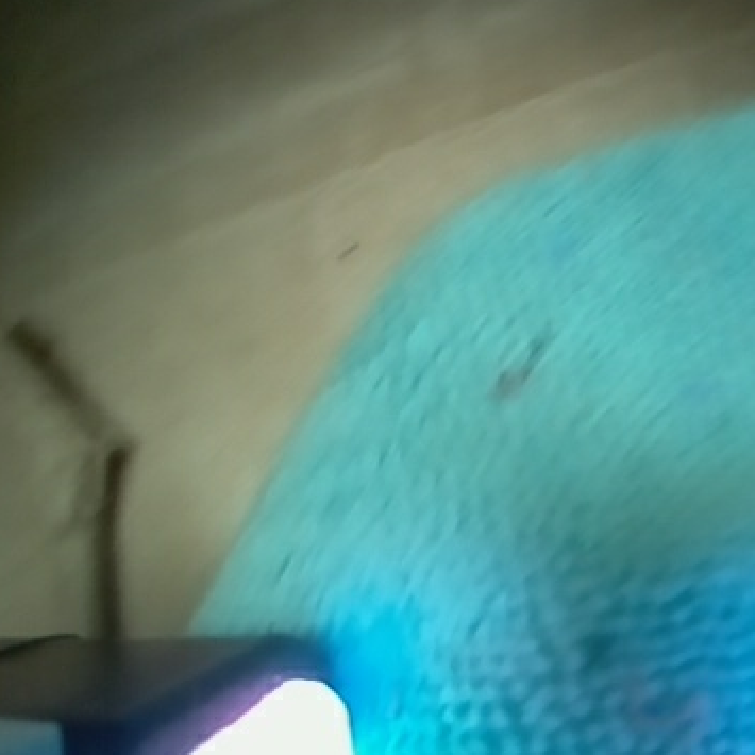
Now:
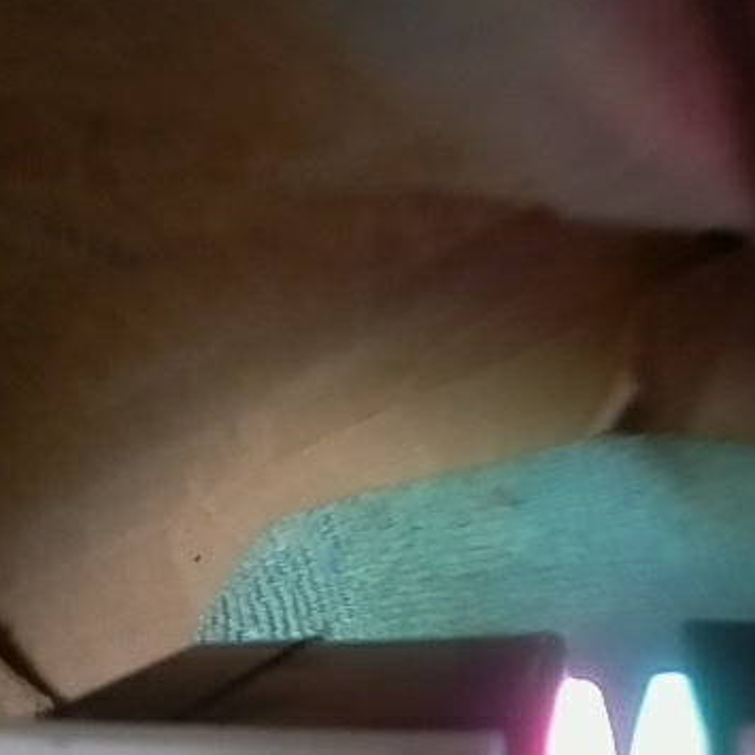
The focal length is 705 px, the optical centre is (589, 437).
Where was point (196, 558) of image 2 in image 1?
[349, 248]
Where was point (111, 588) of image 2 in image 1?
[218, 285]
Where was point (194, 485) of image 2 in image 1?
[355, 145]
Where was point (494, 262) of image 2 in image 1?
out of view
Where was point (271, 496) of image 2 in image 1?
[473, 166]
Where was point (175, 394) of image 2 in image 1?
[341, 3]
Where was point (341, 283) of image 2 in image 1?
out of view
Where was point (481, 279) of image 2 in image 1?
out of view
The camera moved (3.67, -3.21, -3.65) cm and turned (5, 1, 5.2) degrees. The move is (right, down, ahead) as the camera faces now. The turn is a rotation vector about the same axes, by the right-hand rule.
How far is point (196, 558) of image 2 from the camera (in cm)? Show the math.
Same point in image 1: (349, 248)
Lens distortion: too large to triangulate
Depth ~ 11.5 cm
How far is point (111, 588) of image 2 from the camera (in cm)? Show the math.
Same point in image 1: (218, 285)
Lens distortion: too large to triangulate
Depth ~ 11.5 cm
